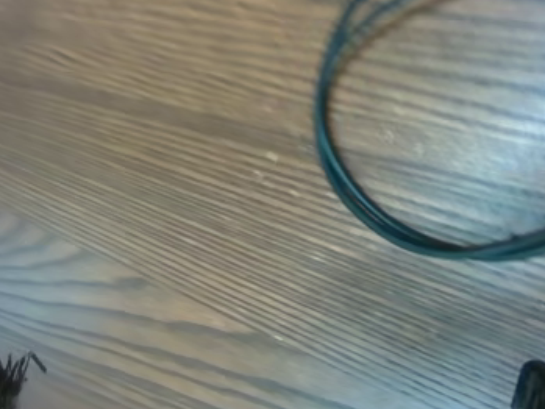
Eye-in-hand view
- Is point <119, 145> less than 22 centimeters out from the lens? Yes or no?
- No
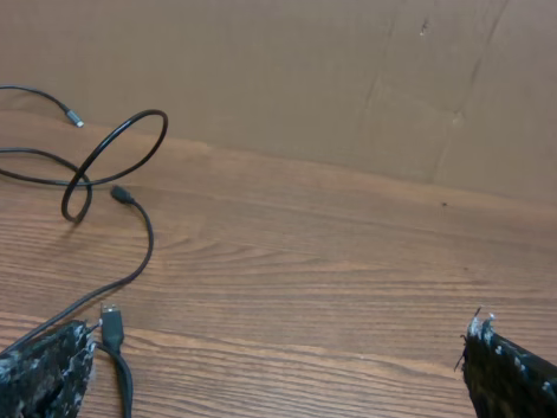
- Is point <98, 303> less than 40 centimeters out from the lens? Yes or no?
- Yes
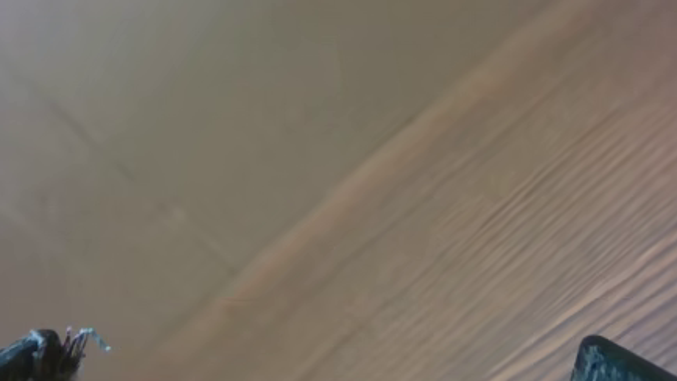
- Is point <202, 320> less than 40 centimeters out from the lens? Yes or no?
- No
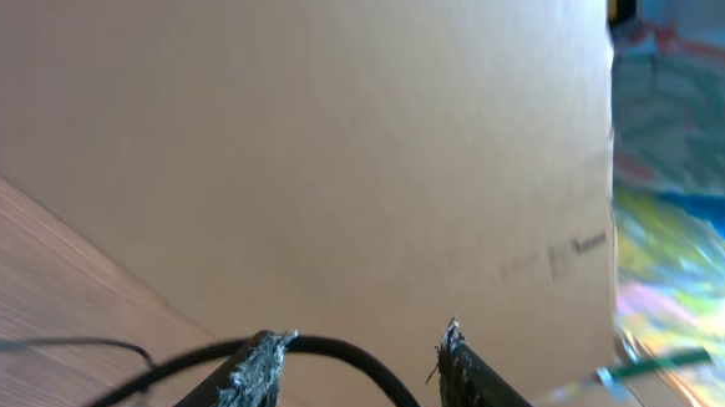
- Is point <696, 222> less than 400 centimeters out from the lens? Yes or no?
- Yes
